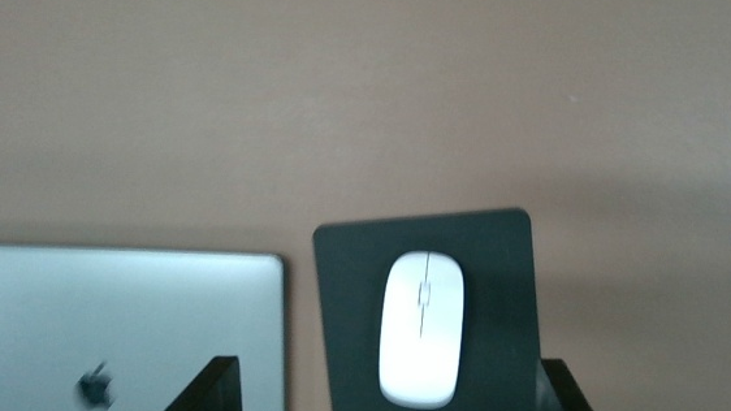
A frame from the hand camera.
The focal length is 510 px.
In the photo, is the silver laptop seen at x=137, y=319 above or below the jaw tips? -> above
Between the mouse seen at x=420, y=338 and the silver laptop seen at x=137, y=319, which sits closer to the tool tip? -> mouse
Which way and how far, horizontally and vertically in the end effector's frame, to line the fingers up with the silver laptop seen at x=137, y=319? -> left by 20.6 cm, down by 5.2 cm
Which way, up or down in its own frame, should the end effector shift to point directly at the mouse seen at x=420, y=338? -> down
